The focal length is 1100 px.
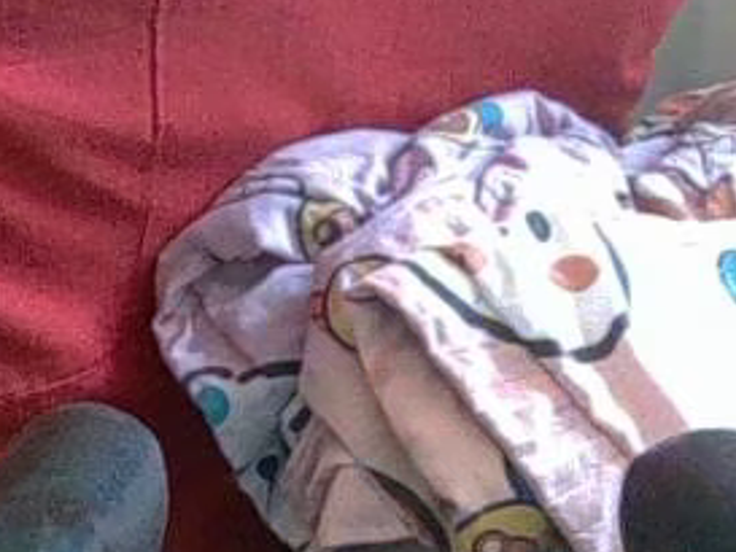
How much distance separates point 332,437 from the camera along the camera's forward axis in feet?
2.17

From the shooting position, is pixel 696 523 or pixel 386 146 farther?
pixel 386 146

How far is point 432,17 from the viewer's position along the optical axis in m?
0.84

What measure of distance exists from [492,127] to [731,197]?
0.653 feet

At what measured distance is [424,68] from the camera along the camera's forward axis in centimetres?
87.3

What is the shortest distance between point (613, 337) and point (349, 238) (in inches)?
7.22

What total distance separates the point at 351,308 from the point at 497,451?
12.4cm

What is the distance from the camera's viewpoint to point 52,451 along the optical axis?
9.1cm

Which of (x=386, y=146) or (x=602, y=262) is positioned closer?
(x=602, y=262)

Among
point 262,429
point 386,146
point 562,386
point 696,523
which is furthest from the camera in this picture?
point 386,146

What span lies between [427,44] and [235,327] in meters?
0.28

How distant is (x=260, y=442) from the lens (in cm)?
70.6

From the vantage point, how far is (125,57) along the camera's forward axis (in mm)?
621

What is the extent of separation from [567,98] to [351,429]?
517 mm

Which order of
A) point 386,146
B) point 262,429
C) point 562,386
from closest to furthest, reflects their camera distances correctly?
point 562,386 < point 262,429 < point 386,146

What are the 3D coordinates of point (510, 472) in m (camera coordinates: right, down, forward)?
(0.077, 0.108, 0.599)

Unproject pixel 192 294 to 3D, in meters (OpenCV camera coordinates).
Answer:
(-0.122, 0.013, 0.750)

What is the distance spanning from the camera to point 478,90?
94.1cm

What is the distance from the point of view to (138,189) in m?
0.69

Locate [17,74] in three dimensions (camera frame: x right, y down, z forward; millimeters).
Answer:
(-181, -103, 567)

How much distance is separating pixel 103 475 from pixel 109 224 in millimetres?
621

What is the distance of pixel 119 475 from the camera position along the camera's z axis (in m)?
0.09

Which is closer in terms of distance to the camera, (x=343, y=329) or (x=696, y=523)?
(x=696, y=523)
